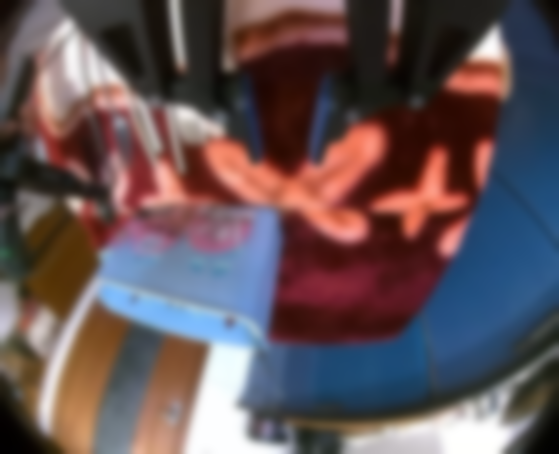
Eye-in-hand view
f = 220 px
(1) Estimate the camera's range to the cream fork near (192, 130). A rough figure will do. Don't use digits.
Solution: Fifteen centimetres
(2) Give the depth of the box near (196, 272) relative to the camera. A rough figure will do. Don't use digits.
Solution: Thirteen centimetres
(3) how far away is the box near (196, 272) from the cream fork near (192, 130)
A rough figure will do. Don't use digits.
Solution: Ten centimetres
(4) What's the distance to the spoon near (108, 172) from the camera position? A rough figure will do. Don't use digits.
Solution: Eighteen centimetres
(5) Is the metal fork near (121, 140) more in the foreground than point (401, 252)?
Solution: Yes
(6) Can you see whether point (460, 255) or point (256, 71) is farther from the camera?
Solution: Point (460, 255)
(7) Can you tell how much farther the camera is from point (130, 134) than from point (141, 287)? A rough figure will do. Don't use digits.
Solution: Three centimetres
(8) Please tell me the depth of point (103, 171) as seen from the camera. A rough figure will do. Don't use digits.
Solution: Eighteen centimetres
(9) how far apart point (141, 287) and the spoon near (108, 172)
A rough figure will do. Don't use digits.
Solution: Sixteen centimetres
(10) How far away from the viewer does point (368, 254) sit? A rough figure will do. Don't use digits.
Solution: Twenty-two centimetres
